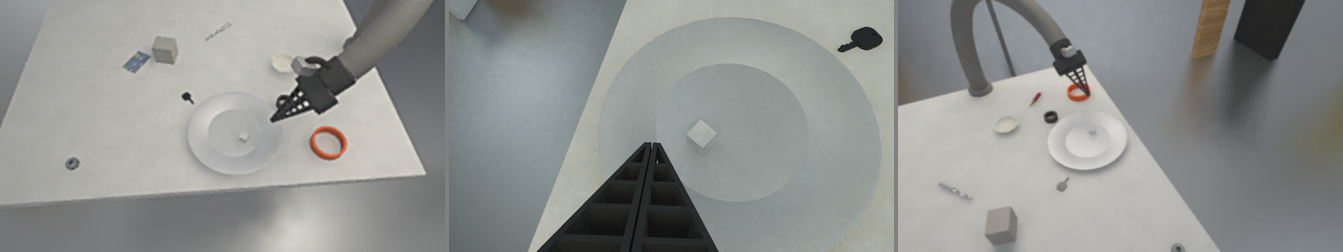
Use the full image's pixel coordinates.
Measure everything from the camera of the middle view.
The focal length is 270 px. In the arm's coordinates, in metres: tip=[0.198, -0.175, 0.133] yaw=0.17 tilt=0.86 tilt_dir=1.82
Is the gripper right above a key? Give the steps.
Key: pixel (863, 40)
Where the gripper would land if lowered straight down: (670, 190)
Gap right in the picture ≈ 0.205 m
Gap up in the picture ≈ 0.168 m
Picture right, in the arm's axes = (cos(yaw), sin(yaw)) = (cos(0.17), sin(0.17)) = (0.986, 0.169)
Picture up, in the arm's axes = (-sin(yaw), cos(yaw)) = (-0.169, 0.986)
Move = gap right * picture right + gap up * picture up = 0.205 * (0.986, 0.169) + 0.168 * (-0.169, 0.986) = (0.174, 0.200) m
Goal = tip + move = (0.198, -0.175) + (0.174, 0.200) = (0.372, 0.025) m
Length of the move = sqrt(0.174^2 + 0.200^2) = 0.265 m
Lined up (within 0.02 m)? 0.265 >= 0.02, so no
